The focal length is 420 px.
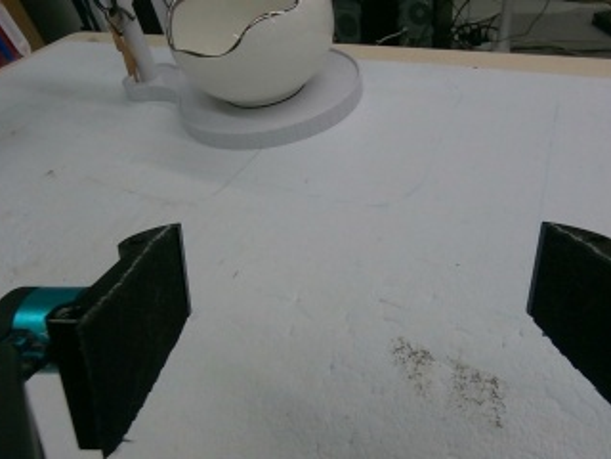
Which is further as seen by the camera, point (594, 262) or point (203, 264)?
point (203, 264)

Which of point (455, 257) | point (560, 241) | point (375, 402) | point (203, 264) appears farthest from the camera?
point (203, 264)

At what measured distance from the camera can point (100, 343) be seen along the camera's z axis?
66 mm

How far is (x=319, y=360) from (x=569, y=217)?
16.2 centimetres

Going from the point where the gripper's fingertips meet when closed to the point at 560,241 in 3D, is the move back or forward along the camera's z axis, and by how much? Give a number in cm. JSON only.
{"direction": "back", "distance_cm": 2.4}

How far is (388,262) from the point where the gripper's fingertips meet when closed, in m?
0.12

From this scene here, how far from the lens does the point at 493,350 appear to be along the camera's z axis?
0.600 ft

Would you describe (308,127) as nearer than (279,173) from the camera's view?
No

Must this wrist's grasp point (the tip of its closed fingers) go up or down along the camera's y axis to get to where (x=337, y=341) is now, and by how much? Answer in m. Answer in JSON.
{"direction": "down", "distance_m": 0.047}

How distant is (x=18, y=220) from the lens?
312mm

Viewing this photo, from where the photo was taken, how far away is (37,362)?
0.07 metres

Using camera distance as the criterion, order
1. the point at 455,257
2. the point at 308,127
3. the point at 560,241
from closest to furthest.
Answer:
the point at 560,241, the point at 455,257, the point at 308,127

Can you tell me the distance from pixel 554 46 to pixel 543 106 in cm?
179.9

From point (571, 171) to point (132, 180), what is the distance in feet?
1.02

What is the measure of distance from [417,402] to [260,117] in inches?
9.69

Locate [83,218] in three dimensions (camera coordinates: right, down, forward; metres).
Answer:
(-0.159, -0.008, 0.300)

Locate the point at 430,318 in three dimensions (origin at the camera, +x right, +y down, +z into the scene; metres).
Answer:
(0.061, 0.043, 0.199)

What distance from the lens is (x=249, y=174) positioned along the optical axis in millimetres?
306

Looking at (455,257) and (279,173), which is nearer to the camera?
(455,257)

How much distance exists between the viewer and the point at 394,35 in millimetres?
1628

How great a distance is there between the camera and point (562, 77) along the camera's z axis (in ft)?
1.09

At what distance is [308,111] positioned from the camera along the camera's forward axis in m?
0.33

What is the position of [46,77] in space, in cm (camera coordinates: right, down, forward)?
(-32.2, -18.9, 52.1)

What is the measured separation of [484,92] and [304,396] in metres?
0.28

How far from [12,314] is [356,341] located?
0.15m

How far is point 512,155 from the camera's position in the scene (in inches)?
10.83

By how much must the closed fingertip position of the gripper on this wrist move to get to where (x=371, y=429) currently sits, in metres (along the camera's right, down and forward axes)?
(0.016, 0.075, 0.056)
